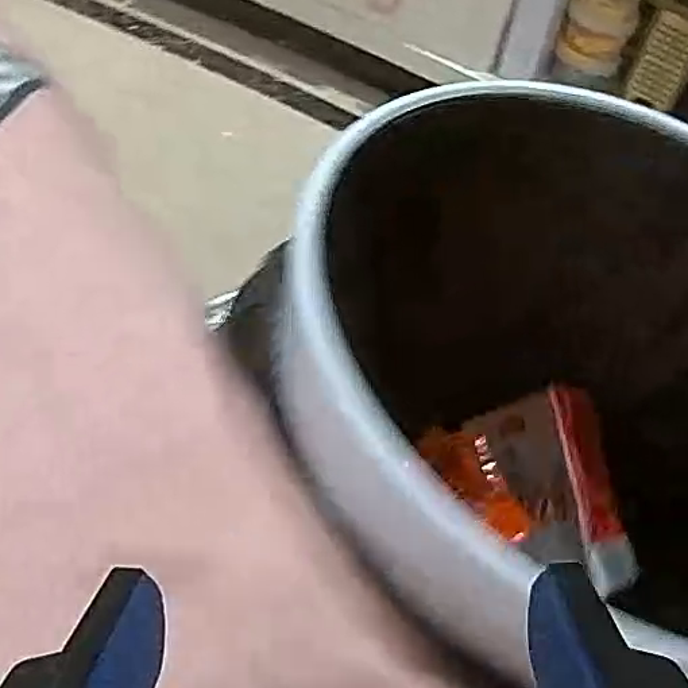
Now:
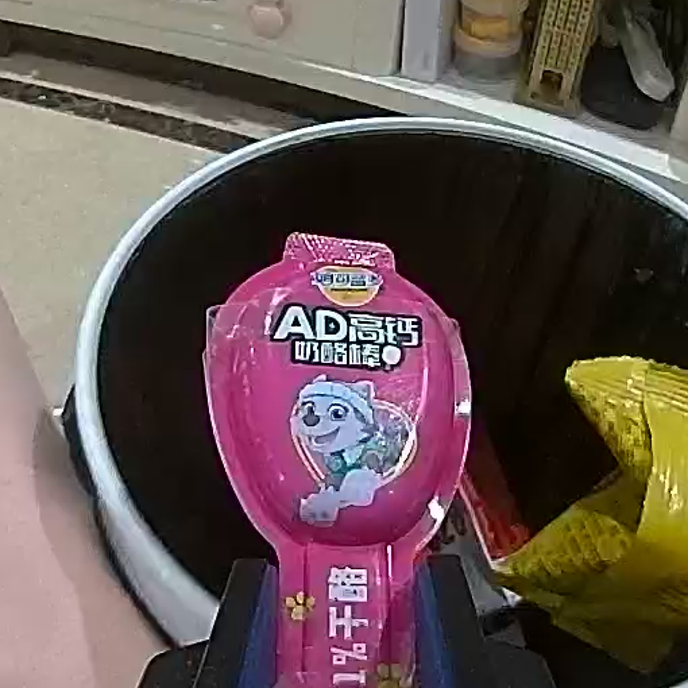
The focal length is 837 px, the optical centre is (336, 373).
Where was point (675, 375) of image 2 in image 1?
moved
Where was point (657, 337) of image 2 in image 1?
out of view
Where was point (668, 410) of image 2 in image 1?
moved
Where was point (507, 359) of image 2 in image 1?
[630, 349]
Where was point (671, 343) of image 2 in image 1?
out of view
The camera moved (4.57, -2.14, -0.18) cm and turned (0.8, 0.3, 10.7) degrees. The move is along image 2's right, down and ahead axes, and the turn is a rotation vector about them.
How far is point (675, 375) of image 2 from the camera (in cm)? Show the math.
Match in image 1: it moved, so can't triangulate
Depth ≈ 16.7 cm
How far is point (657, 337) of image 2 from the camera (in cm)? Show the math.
Match in image 1: out of view, so can't triangulate
Depth ≈ 26.8 cm
